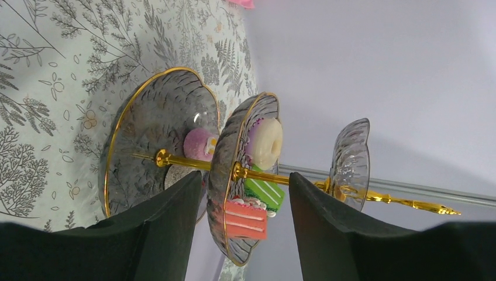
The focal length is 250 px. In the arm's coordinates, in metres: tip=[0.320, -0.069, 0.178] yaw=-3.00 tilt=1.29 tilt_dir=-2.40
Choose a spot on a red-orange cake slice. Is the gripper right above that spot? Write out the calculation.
Red-orange cake slice: at (245, 216)
Going straight down, the gripper lands at: (48, 144)
Error right in the picture ≈ 0.086 m
Error up in the picture ≈ -0.089 m
Picture right, in the arm's axes = (cos(yaw), sin(yaw)) = (cos(-3.00), sin(-3.00)) = (-0.990, -0.141)
Picture up, in the arm's axes = (-sin(yaw), cos(yaw)) = (0.141, -0.990)
Move = error right * picture right + error up * picture up = 0.086 * (-0.990, -0.141) + (-0.089) * (0.141, -0.990) = (-0.098, 0.076) m
New position = tip + move = (0.320, -0.069) + (-0.098, 0.076) = (0.222, 0.007) m
Distance to move = sqrt((-0.098)^2 + 0.076^2) = 0.124 m
Lined up (within 0.02 m)? 0.124 >= 0.02, so no
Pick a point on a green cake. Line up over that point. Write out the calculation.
Green cake: at (261, 189)
Going straight down, the gripper lands at: (48, 144)
Error right in the picture ≈ 0.141 m
Error up in the picture ≈ -0.085 m
Picture right, in the arm's axes = (cos(yaw), sin(yaw)) = (cos(-3.00), sin(-3.00)) = (-0.990, -0.141)
Picture up, in the arm's axes = (-sin(yaw), cos(yaw)) = (0.141, -0.990)
Move = error right * picture right + error up * picture up = 0.141 * (-0.990, -0.141) + (-0.085) * (0.141, -0.990) = (-0.152, 0.064) m
New position = tip + move = (0.320, -0.069) + (-0.152, 0.064) = (0.168, -0.005) m
Distance to move = sqrt((-0.152)^2 + 0.064^2) = 0.165 m
Lined up before the move (within 0.02 m)? 0.165 >= 0.02, so no
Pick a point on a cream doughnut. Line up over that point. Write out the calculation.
Cream doughnut: at (264, 146)
Going straight down, the gripper lands at: (48, 144)
Error right in the picture ≈ 0.149 m
Error up in the picture ≈ -0.031 m
Picture right, in the arm's axes = (cos(yaw), sin(yaw)) = (cos(-3.00), sin(-3.00)) = (-0.990, -0.141)
Picture up, in the arm's axes = (-sin(yaw), cos(yaw)) = (0.141, -0.990)
Move = error right * picture right + error up * picture up = 0.149 * (-0.990, -0.141) + (-0.031) * (0.141, -0.990) = (-0.152, 0.010) m
New position = tip + move = (0.320, -0.069) + (-0.152, 0.010) = (0.168, -0.059) m
Distance to move = sqrt((-0.152)^2 + 0.010^2) = 0.152 m
Lined up before the move (within 0.02 m)? 0.152 >= 0.02, so no
